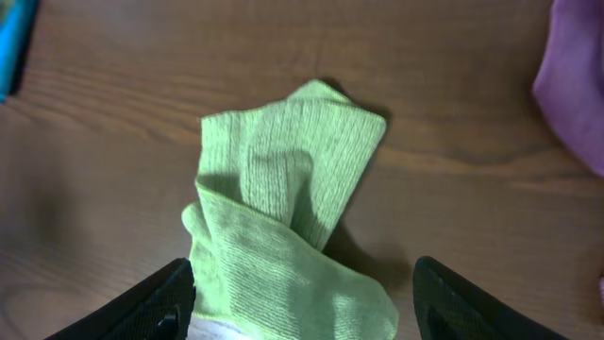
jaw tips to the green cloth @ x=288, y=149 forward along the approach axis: 178mm.
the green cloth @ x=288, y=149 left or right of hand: Left.
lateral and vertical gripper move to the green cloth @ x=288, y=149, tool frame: Left by 11mm and down by 25mm.
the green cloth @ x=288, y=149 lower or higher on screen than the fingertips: Higher.
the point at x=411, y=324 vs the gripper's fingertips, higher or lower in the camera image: Lower.
